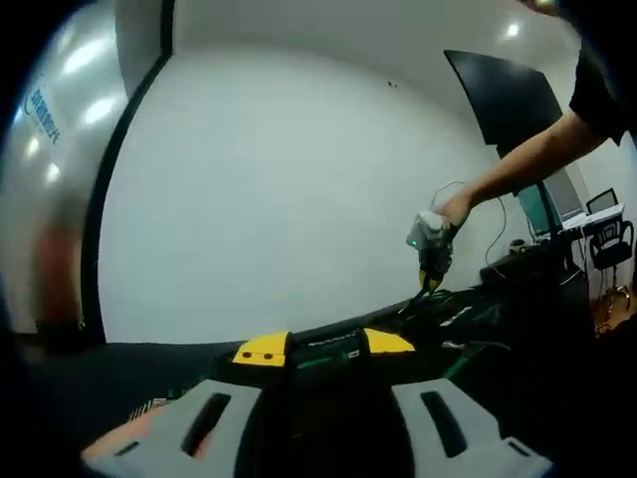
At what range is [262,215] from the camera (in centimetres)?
68.0

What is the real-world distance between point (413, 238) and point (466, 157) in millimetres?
1735

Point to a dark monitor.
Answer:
[503,95]

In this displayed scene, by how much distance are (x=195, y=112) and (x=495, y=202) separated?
240.1 cm

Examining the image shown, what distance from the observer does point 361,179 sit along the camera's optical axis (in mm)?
892

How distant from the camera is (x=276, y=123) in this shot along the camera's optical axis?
0.801 meters

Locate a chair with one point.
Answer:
(608, 243)

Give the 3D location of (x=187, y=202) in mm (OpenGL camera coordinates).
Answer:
(-445, 119, -585)

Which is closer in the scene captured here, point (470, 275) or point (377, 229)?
point (377, 229)

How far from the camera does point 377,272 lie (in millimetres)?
801

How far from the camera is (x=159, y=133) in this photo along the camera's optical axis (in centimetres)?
58.1

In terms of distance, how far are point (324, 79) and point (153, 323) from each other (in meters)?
1.467

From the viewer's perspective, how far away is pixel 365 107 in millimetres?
1081

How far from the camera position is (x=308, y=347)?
0.314 meters

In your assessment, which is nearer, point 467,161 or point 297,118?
point 297,118

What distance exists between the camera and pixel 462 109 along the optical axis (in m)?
1.731

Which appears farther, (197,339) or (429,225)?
(197,339)

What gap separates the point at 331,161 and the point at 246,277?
57.8 cm

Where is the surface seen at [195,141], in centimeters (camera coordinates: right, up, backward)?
(-48.8, 37.2, -64.1)
